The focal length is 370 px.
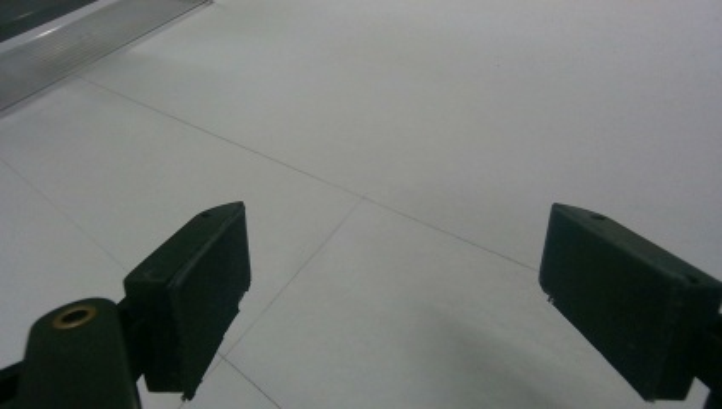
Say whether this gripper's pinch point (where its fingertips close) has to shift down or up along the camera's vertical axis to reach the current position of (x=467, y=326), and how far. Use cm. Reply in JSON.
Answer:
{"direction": "down", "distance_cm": 3.8}

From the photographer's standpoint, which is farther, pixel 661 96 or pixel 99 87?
pixel 99 87

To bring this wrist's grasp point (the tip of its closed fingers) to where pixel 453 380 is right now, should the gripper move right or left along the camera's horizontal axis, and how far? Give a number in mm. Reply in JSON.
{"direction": "right", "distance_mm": 23}

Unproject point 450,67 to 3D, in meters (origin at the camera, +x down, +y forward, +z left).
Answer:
(-0.094, 0.254, -0.062)

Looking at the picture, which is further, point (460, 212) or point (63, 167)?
point (63, 167)

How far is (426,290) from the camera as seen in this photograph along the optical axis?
5.81 inches

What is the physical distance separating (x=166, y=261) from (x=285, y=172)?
5.56 inches

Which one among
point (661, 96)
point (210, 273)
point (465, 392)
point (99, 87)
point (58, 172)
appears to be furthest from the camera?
point (99, 87)

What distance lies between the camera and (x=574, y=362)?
122 millimetres

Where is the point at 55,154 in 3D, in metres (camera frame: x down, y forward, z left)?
(-0.035, 0.259, 0.215)

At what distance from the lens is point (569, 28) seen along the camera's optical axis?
0.873 feet

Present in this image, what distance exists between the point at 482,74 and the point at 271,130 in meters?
0.14

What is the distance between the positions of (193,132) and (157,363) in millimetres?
214

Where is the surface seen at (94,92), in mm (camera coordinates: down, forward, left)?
(-95, 314, 227)

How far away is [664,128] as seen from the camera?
18.5 centimetres

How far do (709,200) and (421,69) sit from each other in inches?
6.84

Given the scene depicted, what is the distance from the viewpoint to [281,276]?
16.3cm

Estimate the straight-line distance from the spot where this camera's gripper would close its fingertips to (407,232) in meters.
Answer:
0.06

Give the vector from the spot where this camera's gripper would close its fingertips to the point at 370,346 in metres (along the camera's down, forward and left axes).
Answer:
(0.046, 0.024, 0.005)

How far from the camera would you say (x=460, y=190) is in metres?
0.18

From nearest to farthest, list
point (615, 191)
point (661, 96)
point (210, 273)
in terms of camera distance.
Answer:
point (210, 273)
point (615, 191)
point (661, 96)

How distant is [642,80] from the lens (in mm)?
213

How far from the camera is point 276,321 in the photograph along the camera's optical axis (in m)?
0.15

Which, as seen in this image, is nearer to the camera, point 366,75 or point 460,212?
point 460,212

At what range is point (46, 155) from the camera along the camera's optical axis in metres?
0.26

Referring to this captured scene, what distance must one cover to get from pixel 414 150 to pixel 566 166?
75mm

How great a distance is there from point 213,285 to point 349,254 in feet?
0.30
